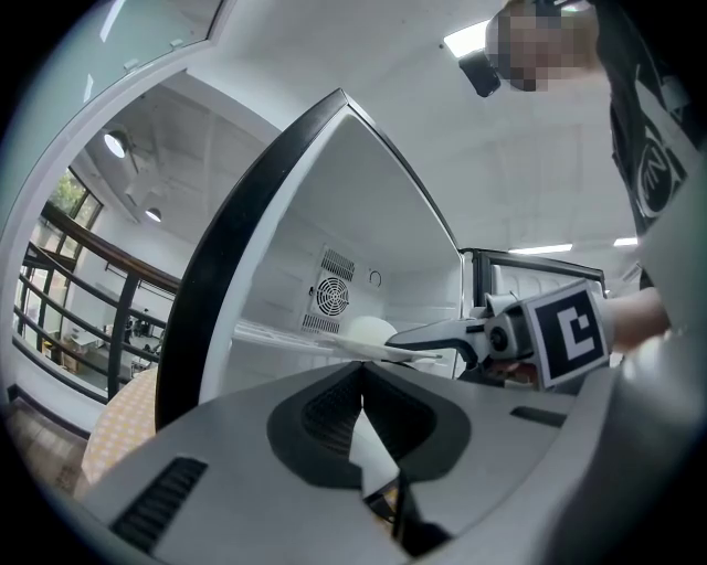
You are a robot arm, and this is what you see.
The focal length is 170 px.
Check whether the distance from the camera to point [382, 376] is below 4 cm.
Answer: nope
I'd like the distance from the camera to point [324, 315]. Give it in centimetres. Just the number.
Answer: 32.9
How big is the depth gap between point [251, 361] and point [482, 388] (centimetres)? Just the number.
Answer: 17.5
Distance of point [236, 309] from the lens (centimetres)? Just the number.
Answer: 6.9
Who is nearer to the camera, point [273, 343] or point [420, 160]?
Answer: point [273, 343]
What is the direct line distance between point [236, 309] and point [273, 343] (centimetres)? Just the number.
Answer: 6.1
